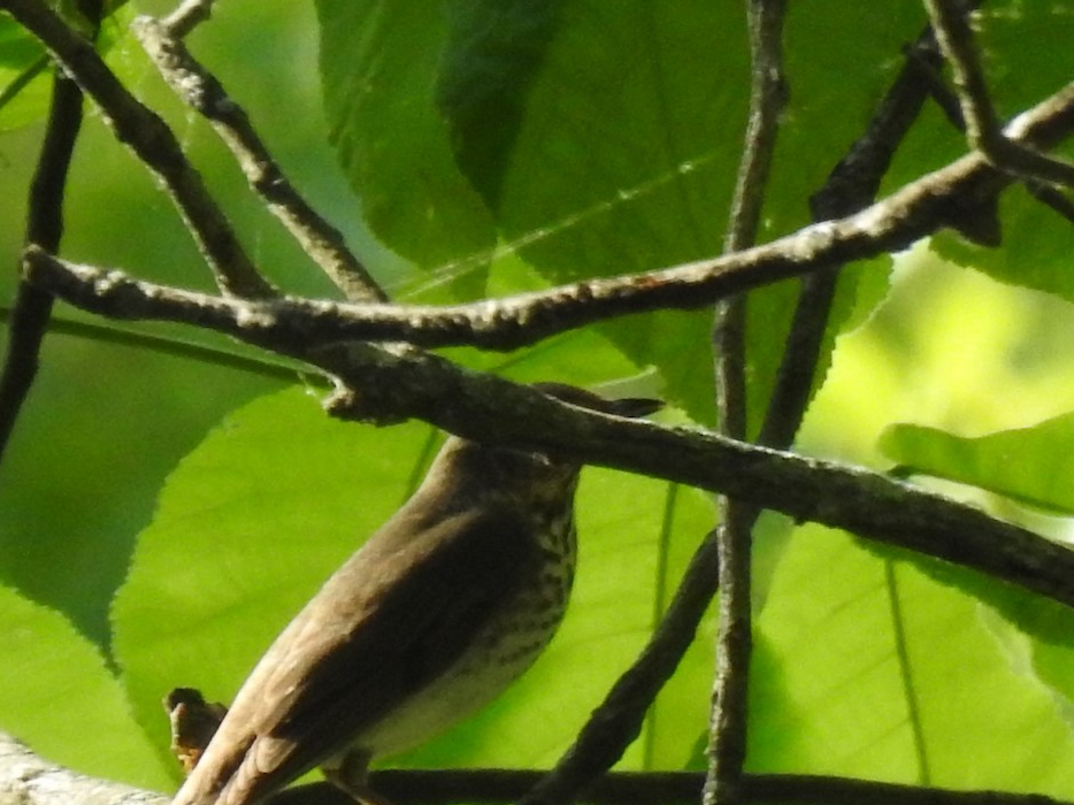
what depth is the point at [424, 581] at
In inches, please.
Approx. 31.5 in.
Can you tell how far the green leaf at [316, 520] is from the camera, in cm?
Approx. 71.9 cm.
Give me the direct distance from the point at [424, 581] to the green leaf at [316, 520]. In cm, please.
Approx. 8.8 cm.
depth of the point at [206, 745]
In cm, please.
Approx. 71.5 cm.
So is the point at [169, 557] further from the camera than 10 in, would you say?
Yes.
